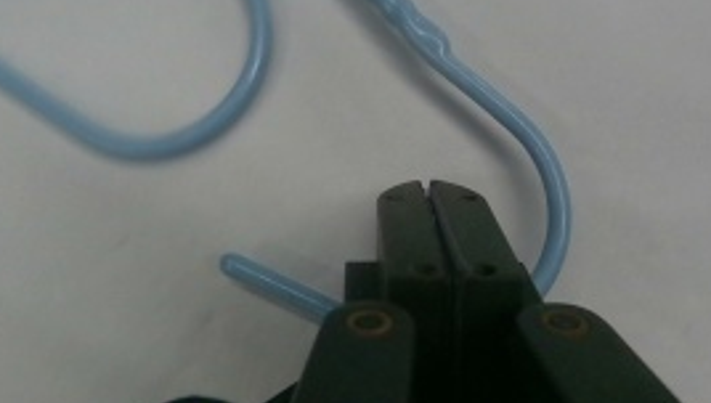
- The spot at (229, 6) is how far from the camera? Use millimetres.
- Around 119 millimetres
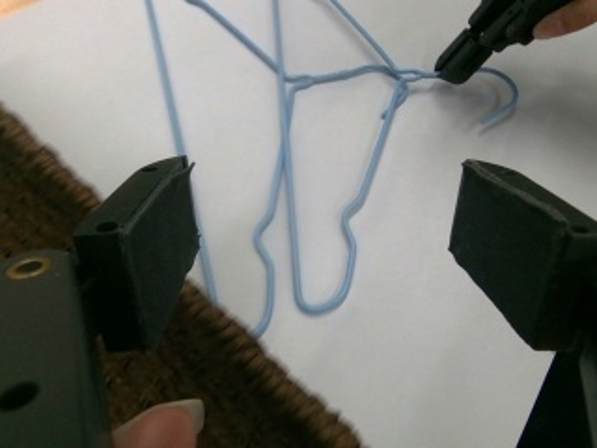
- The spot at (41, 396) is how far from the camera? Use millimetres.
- Around 50 millimetres
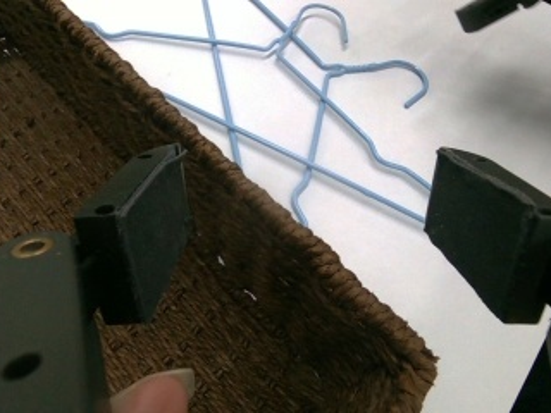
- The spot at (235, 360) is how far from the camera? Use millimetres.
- Around 214 millimetres
